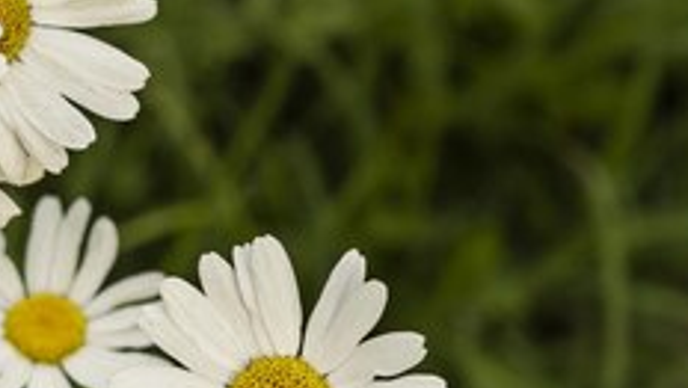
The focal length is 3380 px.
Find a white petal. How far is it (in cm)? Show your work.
Pixel: (277, 294)
Edge pixels: (265, 238), (289, 353)
Apparent span = sqrt((289 - 265)^2 + (353 - 238)^2) = 117 px
Actual span: about 1.3 cm
Distance = focal length * actual span / apparent span = 3380 * 1.3 / 117 = 37.6 cm
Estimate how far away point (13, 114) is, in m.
0.367
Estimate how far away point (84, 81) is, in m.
0.370
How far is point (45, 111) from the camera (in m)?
0.366
